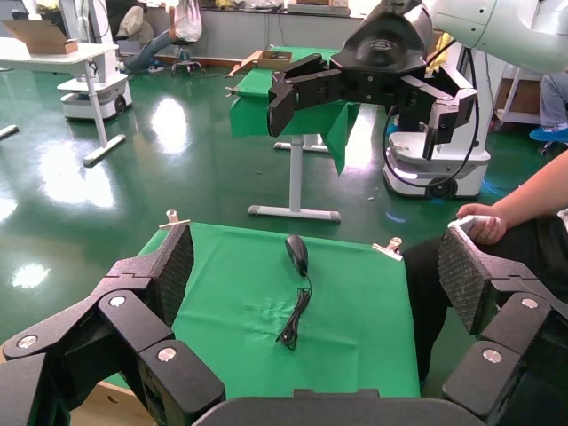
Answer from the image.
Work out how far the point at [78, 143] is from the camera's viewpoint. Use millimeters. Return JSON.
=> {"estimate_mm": 2894}
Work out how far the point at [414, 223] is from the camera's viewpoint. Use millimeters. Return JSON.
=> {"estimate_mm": 2195}
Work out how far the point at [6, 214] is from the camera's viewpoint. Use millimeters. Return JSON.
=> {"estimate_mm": 2100}
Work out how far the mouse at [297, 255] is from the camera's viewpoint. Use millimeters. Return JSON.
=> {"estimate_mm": 811}
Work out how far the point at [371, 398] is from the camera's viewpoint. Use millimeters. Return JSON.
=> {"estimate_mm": 71}
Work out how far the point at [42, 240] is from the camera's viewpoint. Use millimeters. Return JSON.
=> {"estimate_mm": 1933}
